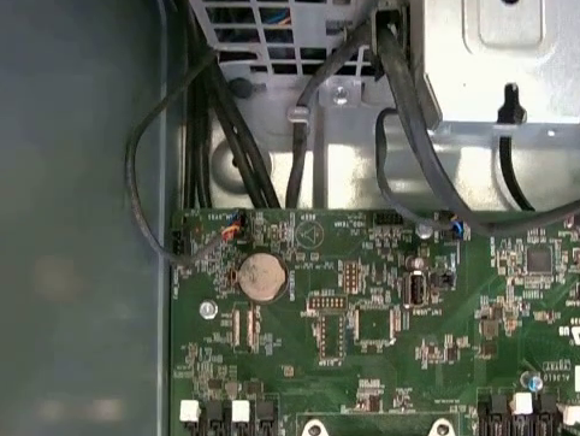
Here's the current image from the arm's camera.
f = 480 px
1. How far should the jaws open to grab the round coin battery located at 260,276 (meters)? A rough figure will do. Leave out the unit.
0.02
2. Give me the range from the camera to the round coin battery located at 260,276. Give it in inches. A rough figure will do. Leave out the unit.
8
